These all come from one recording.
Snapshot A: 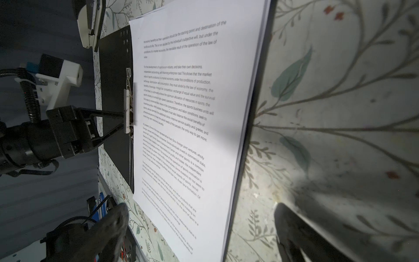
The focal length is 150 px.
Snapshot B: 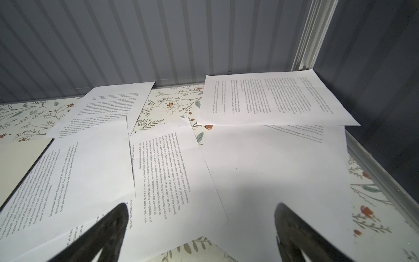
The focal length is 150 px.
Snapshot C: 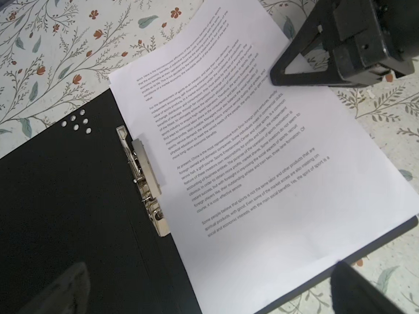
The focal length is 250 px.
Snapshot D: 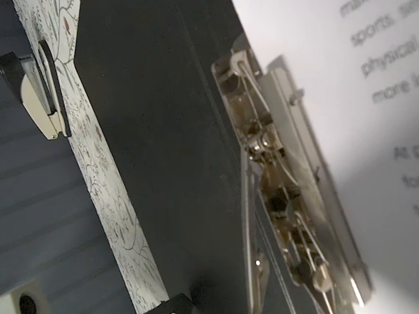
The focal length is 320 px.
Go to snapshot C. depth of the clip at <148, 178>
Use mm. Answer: 275 mm.
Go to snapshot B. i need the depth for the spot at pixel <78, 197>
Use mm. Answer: 220 mm.
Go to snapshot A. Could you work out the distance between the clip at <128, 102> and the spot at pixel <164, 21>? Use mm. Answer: 131 mm.
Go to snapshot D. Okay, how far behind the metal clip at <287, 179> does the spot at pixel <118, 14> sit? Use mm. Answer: 98 mm.
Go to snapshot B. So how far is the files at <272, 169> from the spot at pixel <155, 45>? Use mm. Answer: 400 mm.
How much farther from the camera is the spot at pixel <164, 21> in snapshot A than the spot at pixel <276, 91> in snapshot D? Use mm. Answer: 89 mm.
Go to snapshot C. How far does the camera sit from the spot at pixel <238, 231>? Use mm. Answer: 259 mm.
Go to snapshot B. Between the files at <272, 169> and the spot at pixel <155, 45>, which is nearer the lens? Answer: The files at <272, 169>.
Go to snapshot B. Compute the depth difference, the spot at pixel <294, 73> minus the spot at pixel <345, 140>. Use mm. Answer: 168 mm.
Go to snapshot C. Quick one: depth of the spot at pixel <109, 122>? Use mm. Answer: 326 mm.
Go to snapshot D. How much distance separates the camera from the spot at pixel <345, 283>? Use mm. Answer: 97 mm.
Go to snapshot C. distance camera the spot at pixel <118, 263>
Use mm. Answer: 283 mm.
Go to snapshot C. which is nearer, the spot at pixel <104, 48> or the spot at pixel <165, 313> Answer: The spot at pixel <165, 313>.
